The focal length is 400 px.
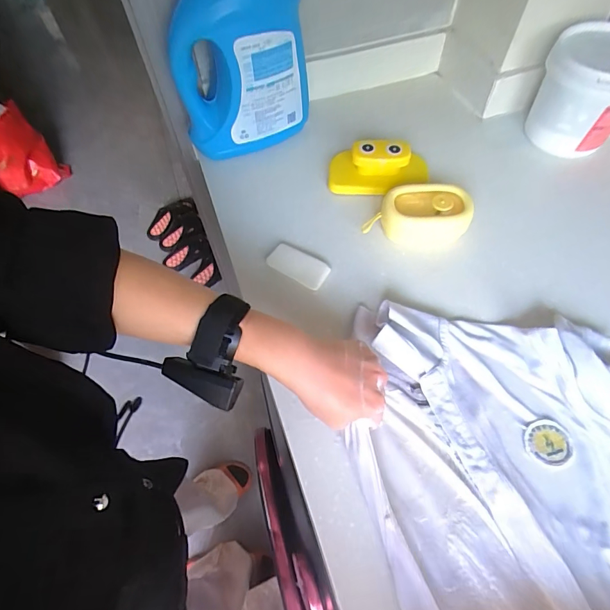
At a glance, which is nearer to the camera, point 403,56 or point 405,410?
point 405,410

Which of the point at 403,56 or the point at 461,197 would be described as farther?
the point at 403,56

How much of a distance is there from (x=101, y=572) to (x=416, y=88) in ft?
2.559

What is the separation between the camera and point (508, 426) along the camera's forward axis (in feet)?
1.247

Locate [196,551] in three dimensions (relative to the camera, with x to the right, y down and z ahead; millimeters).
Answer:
(-294, 669, 1069)

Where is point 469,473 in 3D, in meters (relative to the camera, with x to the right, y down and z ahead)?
(0.146, 0.149, 0.352)

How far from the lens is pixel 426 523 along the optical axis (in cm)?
33.6

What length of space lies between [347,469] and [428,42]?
0.660 m

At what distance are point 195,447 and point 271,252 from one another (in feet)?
3.233

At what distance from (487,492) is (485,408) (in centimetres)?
7.8

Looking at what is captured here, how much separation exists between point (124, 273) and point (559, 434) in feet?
1.352

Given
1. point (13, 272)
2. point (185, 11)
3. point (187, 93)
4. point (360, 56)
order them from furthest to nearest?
point (360, 56) > point (187, 93) > point (185, 11) > point (13, 272)

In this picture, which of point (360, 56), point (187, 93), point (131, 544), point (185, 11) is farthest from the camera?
point (360, 56)

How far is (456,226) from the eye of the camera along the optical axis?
47.5 centimetres

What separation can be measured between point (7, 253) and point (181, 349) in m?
1.050

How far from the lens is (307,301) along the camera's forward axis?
0.470m

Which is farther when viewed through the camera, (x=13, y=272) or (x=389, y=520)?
(x=389, y=520)

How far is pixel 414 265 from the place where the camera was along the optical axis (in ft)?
1.576

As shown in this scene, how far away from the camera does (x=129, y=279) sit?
30.8 cm

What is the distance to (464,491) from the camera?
1.136ft

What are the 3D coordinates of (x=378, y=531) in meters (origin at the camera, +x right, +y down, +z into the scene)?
(0.062, 0.191, 0.334)

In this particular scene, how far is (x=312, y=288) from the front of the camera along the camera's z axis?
1.524 feet

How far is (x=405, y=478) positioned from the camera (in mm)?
353
